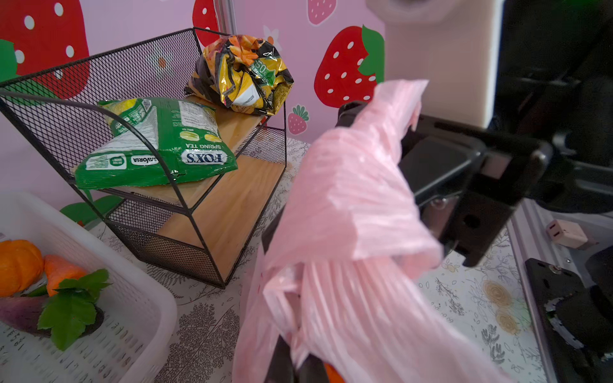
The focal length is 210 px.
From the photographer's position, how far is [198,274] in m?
0.311

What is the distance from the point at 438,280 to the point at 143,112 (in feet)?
1.527

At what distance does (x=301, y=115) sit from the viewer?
0.630 metres

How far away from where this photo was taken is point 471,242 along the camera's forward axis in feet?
0.364

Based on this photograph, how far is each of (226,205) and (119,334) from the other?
22.6 centimetres

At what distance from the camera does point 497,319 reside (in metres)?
0.311

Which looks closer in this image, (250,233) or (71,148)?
(71,148)

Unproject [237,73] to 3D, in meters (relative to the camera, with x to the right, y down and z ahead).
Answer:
(-0.075, -0.151, 0.271)

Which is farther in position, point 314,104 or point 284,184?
point 314,104

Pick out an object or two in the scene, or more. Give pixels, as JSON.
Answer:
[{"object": "rack", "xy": [172, 252]}]

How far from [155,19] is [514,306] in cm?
78.8

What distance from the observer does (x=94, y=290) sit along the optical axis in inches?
10.41

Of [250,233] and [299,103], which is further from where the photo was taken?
[299,103]

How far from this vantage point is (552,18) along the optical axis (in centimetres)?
10.3

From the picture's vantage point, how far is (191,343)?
27.6cm

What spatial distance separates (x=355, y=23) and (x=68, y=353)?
67.9 cm

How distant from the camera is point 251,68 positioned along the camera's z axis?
11.83 inches

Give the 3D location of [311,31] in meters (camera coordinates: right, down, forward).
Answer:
(0.033, -0.364, 0.490)
